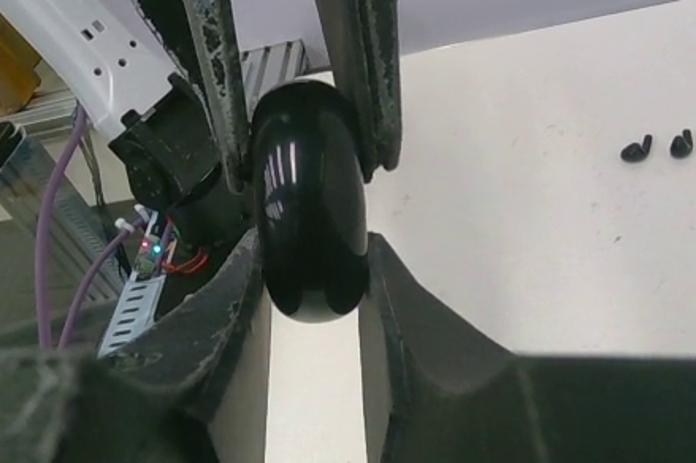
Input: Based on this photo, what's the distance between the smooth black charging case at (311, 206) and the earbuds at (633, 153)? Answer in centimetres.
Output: 44
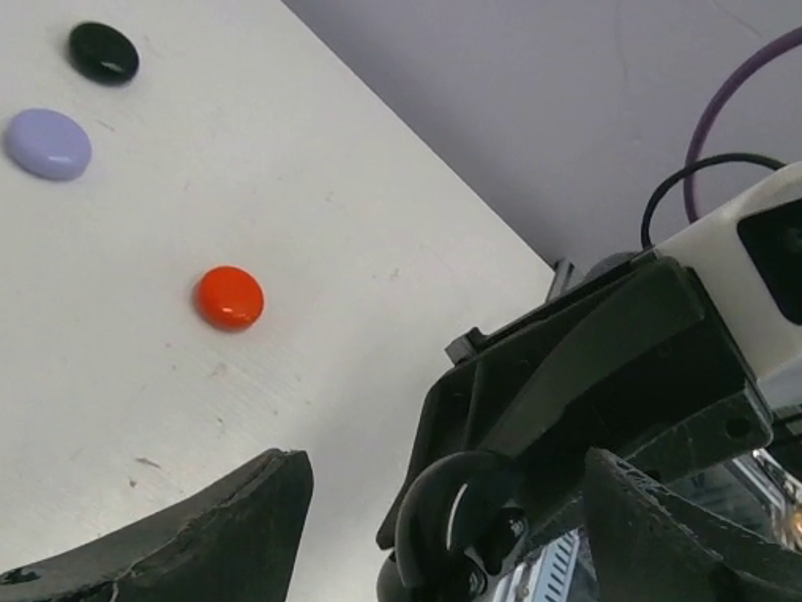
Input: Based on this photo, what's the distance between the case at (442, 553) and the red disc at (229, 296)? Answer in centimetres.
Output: 36
